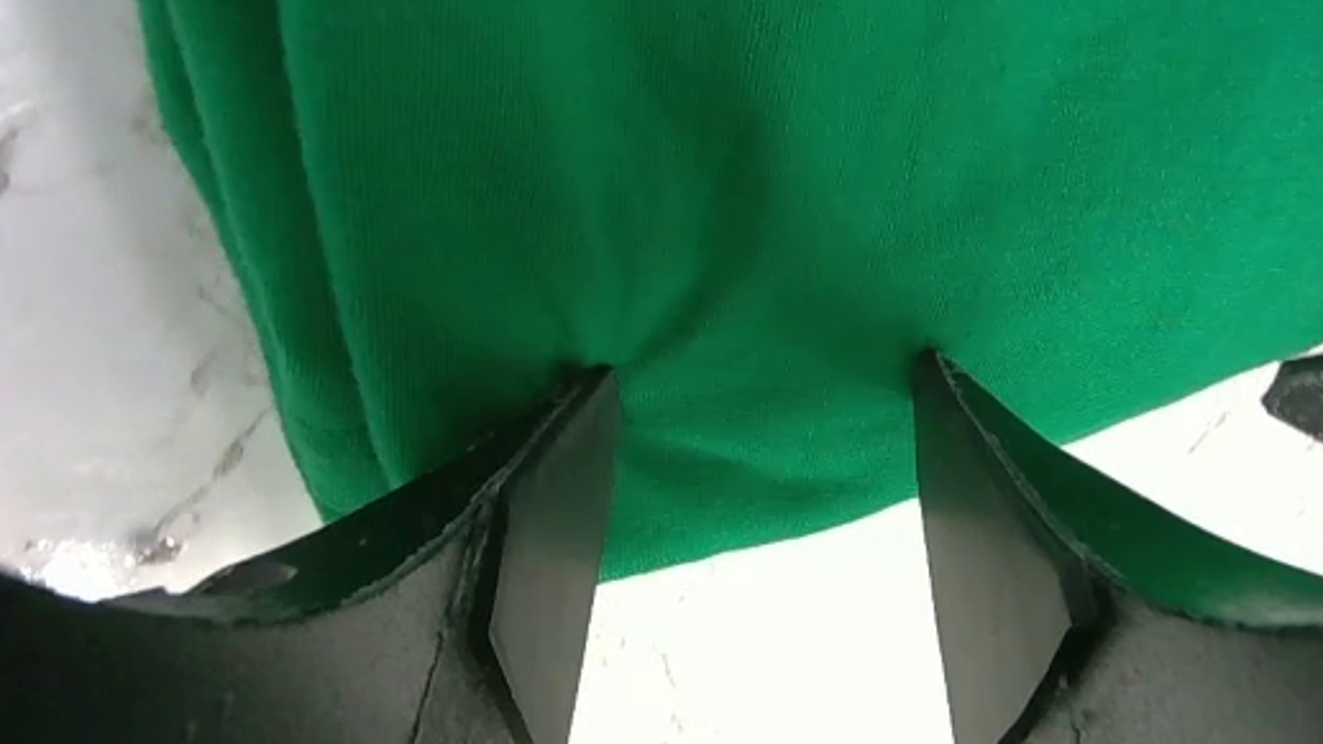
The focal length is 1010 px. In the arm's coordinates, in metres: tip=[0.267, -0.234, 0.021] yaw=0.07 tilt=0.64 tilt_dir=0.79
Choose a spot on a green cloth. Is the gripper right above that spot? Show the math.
Green cloth: pixel (748, 21)
Where the gripper would land: (755, 385)
Gap right in the picture ≈ -0.001 m
Gap up in the picture ≈ 0.054 m
Picture right, in the arm's axes = (cos(yaw), sin(yaw)) = (cos(0.07), sin(0.07)) = (0.998, 0.070)
Picture up, in the arm's axes = (-sin(yaw), cos(yaw)) = (-0.070, 0.998)
Move = gap right × picture right + gap up × picture up = -0.001 × (0.998, 0.070) + 0.054 × (-0.070, 0.998) = (-0.005, 0.054) m
Goal = tip + move = (0.267, -0.234) + (-0.005, 0.054) = (0.262, -0.180) m
Length of the move = √((-0.005)² + 0.054²) = 0.054 m
Lined up (within 0.02 m)? 0.054 ≥ 0.02, so no
